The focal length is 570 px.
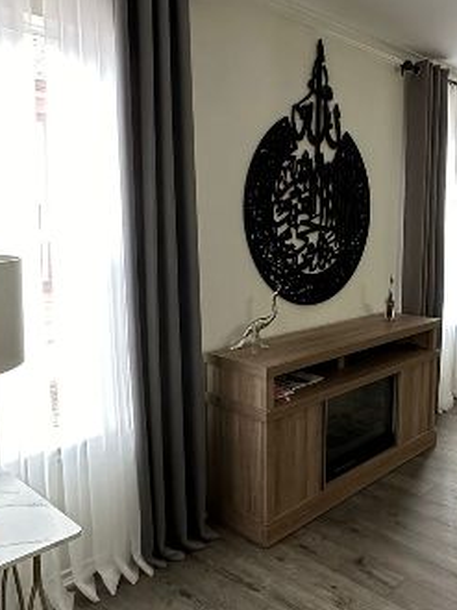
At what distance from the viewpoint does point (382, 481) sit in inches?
122

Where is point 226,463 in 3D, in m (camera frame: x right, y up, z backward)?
(0.01, -0.72, -2.66)

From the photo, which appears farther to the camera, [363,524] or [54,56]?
[363,524]

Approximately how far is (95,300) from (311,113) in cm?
158

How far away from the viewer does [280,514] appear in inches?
101

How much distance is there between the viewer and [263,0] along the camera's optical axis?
106 inches

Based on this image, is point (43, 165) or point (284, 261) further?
point (284, 261)

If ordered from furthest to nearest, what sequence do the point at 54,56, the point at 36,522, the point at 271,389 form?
the point at 271,389 → the point at 54,56 → the point at 36,522

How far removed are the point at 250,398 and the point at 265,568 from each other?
0.69m

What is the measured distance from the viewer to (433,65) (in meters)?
3.57

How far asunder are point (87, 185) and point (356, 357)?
177 cm

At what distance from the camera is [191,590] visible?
7.46 feet

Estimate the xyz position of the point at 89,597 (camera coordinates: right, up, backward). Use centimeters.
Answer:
(-50, -110, -227)

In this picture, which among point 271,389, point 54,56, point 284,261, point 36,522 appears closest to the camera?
point 36,522

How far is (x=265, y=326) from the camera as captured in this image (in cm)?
286

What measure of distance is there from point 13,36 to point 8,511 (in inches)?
58.7

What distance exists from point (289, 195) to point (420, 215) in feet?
3.97

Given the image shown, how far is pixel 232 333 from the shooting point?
2.79 metres

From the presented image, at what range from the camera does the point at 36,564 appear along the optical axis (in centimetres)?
164

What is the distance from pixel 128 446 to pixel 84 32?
158 cm

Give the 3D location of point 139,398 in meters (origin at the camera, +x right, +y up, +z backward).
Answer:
(-0.33, -0.36, -2.33)

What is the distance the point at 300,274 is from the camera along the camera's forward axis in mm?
3064

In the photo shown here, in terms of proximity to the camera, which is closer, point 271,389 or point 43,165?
point 43,165
